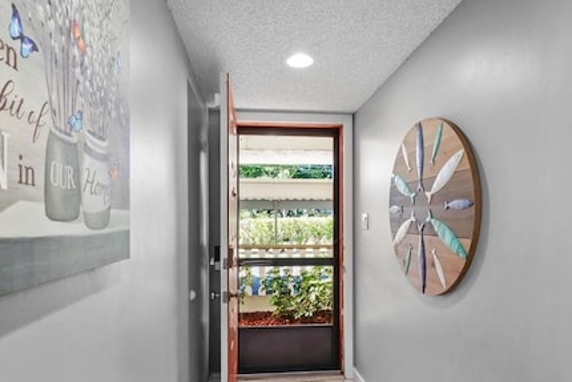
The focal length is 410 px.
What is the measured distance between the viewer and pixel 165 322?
1712mm

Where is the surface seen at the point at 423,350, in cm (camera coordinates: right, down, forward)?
(73, 85, 211)

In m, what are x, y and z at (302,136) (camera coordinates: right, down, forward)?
(0.16, -0.50, 3.86)

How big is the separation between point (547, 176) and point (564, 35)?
42 cm

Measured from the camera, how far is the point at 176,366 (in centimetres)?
193

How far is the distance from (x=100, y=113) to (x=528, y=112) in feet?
4.27

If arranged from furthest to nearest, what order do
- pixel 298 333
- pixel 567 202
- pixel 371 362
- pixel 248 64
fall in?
pixel 298 333, pixel 371 362, pixel 248 64, pixel 567 202

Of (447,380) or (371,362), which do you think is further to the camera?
(371,362)

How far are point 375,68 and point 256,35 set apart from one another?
0.85 metres

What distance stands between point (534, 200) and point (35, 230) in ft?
4.56

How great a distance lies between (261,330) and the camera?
3738mm

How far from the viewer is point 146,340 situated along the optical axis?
4.59 ft

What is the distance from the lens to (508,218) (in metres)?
1.45

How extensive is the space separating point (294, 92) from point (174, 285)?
1765 millimetres

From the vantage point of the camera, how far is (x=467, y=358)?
1677 mm

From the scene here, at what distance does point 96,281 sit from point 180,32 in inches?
61.9

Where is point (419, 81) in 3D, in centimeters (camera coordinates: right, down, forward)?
(73, -59, 226)

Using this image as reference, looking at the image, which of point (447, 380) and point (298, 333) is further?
point (298, 333)

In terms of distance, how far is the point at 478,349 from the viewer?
1.60 m

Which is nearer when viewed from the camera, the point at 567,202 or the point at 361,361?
the point at 567,202

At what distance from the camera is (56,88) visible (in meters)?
0.68

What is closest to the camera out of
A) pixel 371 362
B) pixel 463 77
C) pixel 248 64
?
pixel 463 77

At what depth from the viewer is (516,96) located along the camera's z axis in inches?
56.4
